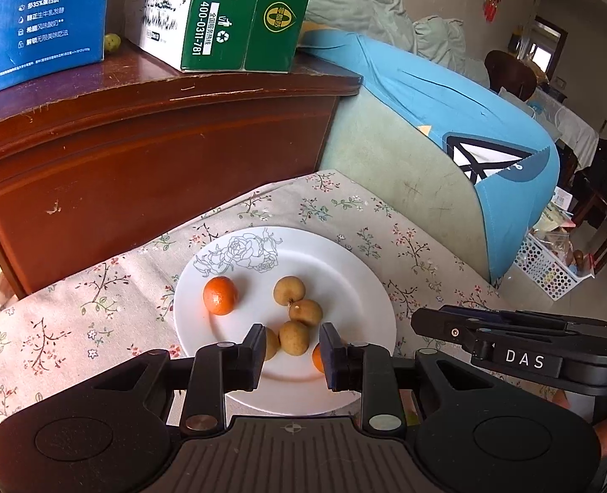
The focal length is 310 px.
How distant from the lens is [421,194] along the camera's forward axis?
0.407 m

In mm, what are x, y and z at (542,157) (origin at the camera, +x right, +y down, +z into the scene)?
(282, -106, 279)

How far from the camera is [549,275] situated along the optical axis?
3.205 feet

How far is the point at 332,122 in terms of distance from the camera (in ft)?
1.484

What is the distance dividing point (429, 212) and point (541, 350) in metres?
0.324

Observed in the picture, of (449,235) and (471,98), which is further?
(449,235)

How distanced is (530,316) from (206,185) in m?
0.337

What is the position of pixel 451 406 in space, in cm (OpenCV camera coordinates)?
(3.5, 3.8, 6.1)

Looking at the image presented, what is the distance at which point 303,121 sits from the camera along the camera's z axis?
388mm

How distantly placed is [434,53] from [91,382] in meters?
1.180

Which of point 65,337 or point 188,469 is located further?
point 65,337

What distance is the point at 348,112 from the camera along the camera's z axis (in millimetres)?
436

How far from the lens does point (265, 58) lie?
25.2 centimetres

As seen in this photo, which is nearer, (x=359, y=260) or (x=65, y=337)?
(x=65, y=337)

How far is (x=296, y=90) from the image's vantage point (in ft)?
1.046

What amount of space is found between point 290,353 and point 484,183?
0.301m

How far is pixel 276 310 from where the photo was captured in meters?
0.281
